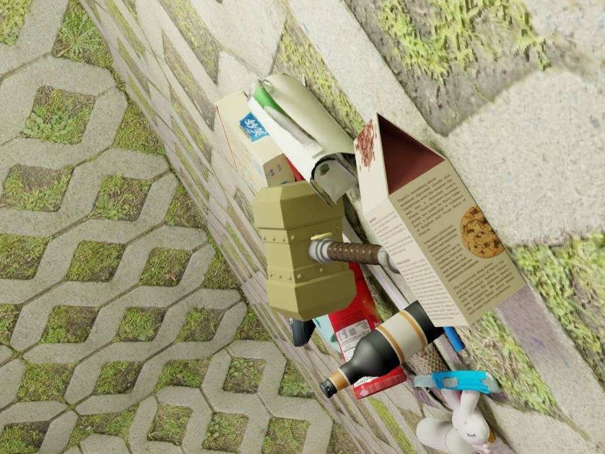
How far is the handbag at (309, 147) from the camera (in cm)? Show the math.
Edges: (258, 80), (351, 187)
Actual size parallel to the image plane ~ 16.5 cm
Size in the image = sqrt((351 - 258)**2 + (187 - 80)**2) = 142 px
Focal length ~ 660 px
Distance = focal length * actual size / size in the image = 660 * 16.5 / 142 = 76.7 cm
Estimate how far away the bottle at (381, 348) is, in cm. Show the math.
Edges: (322, 392), (429, 318)
Actual size parallel to the image plane ~ 17.5 cm
Size in the image = sqrt((429 - 322)**2 + (392 - 318)**2) = 130 px
Distance = focal length * actual size / size in the image = 660 * 17.5 / 130 = 88.8 cm
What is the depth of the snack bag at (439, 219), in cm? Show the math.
Edges: (366, 124), (491, 311)
Actual size parallel to the image plane ~ 21.8 cm
Size in the image = sqrt((491 - 366)**2 + (311 - 124)**2) = 225 px
Distance = focal length * actual size / size in the image = 660 * 21.8 / 225 = 63.9 cm
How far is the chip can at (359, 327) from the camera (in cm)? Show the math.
Edges: (349, 263), (399, 384)
Actual size parallel to the image plane ~ 20.7 cm
Size in the image = sqrt((399 - 349)**2 + (384 - 263)**2) = 131 px
Distance = focal length * actual size / size in the image = 660 * 20.7 / 131 = 104.3 cm
